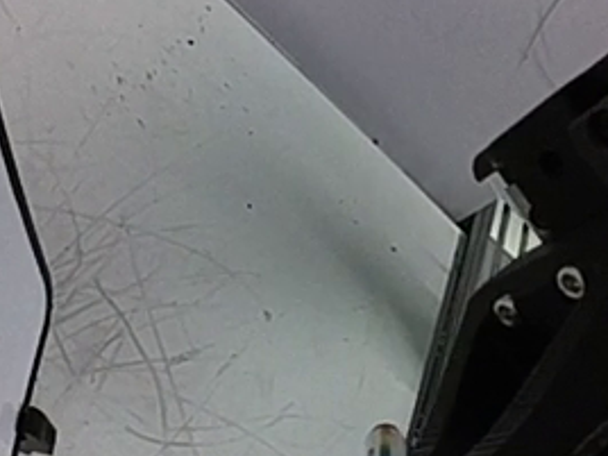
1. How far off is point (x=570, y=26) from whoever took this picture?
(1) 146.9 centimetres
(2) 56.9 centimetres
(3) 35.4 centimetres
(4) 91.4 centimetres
2
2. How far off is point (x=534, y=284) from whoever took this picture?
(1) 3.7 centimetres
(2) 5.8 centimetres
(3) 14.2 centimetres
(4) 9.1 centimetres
3
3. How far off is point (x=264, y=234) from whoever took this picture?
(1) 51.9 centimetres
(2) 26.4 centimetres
1
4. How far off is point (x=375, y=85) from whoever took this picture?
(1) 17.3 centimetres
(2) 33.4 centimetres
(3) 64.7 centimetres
3
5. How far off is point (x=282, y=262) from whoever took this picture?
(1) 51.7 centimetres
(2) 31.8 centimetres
1
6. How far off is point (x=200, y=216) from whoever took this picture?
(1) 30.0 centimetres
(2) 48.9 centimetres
2
